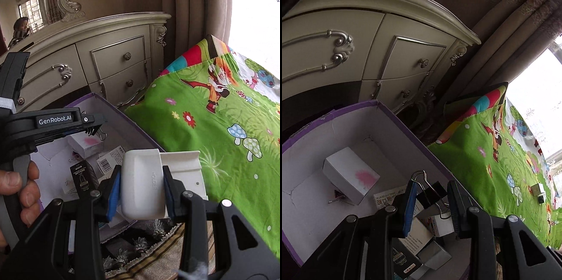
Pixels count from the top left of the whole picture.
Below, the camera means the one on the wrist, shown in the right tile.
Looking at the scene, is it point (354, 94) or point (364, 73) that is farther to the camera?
point (354, 94)

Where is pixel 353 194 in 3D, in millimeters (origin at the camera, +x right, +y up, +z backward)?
(-107, -82, -174)

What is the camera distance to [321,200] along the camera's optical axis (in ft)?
0.57

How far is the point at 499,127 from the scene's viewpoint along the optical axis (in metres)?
0.44

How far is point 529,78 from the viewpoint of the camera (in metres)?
0.49

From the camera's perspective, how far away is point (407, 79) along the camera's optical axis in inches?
13.29

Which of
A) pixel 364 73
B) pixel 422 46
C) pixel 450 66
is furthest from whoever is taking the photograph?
pixel 450 66

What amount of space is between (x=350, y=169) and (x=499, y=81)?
21.11 inches

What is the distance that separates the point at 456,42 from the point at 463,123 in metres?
0.30

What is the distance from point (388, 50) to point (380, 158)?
8.88 inches

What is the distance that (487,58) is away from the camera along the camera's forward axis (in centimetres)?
38.0

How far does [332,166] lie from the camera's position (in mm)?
169

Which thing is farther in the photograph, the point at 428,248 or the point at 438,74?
the point at 438,74

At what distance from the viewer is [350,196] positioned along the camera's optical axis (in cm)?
17.6

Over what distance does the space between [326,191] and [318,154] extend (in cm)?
7.1

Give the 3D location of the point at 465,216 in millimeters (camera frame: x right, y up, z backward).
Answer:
(25, -45, -66)

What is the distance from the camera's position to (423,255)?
0.17m
